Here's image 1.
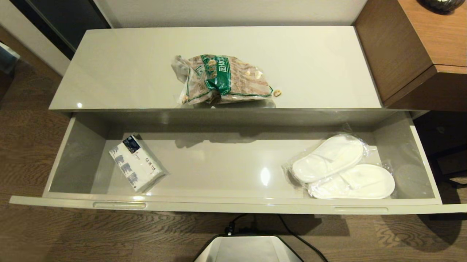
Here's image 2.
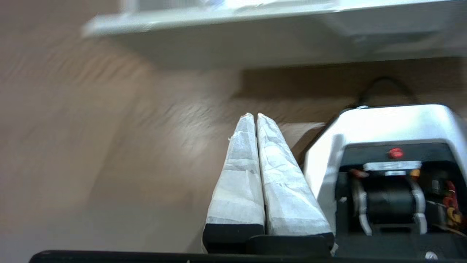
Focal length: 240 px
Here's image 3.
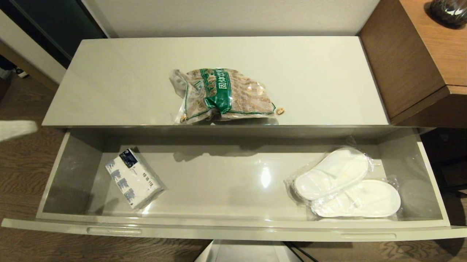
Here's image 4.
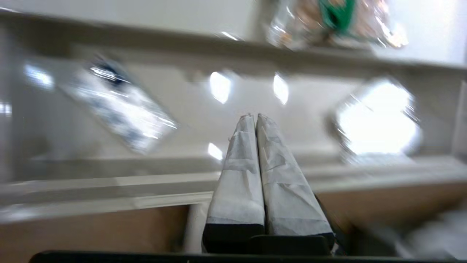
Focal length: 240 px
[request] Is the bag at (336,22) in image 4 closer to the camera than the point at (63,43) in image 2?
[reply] Yes.
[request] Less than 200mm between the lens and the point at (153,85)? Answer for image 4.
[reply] No.
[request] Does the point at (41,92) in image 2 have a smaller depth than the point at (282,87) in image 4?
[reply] No.
